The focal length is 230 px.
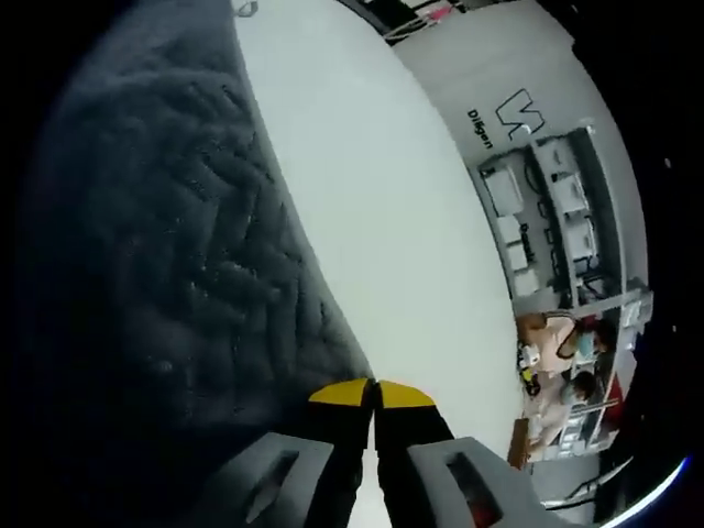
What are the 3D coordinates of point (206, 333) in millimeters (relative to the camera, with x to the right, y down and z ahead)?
(-52, 19, 61)

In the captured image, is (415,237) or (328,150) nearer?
(328,150)

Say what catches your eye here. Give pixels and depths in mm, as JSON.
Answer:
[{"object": "towel", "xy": [165, 275], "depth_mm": 54}]

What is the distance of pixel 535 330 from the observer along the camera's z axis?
864 mm

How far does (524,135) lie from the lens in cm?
160.1

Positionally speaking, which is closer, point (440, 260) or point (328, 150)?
point (328, 150)

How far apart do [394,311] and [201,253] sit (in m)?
0.117

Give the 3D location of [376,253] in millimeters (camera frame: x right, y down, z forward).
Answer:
(8, -14, 150)

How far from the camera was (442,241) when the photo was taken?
25.8 centimetres

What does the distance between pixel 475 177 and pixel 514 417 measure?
5.765 feet

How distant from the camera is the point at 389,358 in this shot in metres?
0.134

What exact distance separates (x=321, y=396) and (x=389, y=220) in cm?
13.2

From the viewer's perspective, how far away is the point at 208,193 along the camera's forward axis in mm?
70

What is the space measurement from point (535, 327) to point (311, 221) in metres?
1.174

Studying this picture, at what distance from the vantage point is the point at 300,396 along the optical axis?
8.2cm

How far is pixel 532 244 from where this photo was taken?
198.4 cm

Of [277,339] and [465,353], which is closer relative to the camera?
[277,339]

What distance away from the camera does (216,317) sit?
2.57 inches
